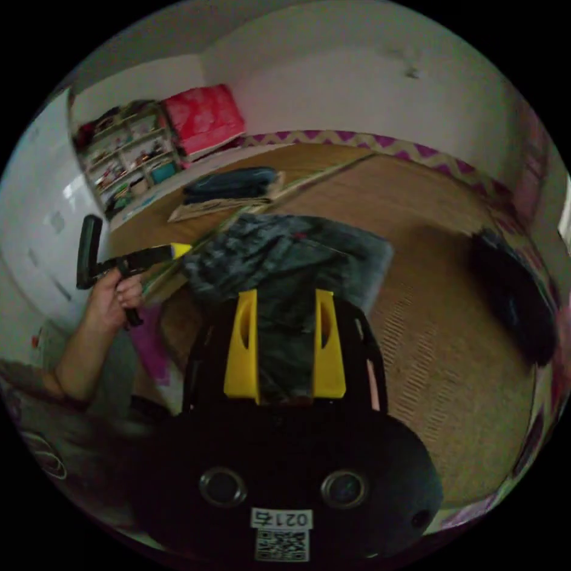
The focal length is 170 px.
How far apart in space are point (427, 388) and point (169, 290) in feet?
1.727

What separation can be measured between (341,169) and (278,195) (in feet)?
1.633

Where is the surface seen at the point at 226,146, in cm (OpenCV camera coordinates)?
(-87.4, -205.6, 194.4)

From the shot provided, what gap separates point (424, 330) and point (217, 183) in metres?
0.804

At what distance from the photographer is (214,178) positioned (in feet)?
1.993

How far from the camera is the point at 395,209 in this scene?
1.552 feet

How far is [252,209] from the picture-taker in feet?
1.687

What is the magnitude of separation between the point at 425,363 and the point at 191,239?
0.616 metres

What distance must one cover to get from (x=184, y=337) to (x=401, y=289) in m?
0.409

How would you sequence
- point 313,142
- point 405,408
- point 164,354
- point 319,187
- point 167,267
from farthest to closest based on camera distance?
point 313,142 → point 319,187 → point 167,267 → point 164,354 → point 405,408

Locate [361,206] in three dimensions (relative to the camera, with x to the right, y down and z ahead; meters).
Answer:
(0.247, -0.259, 0.490)

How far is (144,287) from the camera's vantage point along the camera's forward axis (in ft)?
1.189

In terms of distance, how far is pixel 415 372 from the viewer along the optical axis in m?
0.181

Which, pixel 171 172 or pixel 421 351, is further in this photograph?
pixel 171 172

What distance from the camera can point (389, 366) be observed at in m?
0.197

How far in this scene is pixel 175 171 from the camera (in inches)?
73.37

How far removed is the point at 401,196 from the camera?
542 mm

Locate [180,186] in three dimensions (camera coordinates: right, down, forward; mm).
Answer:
(-793, -753, 1030)

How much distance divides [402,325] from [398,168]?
121.2 cm

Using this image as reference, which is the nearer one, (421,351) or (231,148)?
(421,351)

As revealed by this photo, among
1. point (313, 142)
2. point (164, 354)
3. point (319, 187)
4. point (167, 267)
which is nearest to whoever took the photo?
point (164, 354)

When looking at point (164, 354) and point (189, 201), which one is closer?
point (164, 354)

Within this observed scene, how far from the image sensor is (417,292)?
264mm
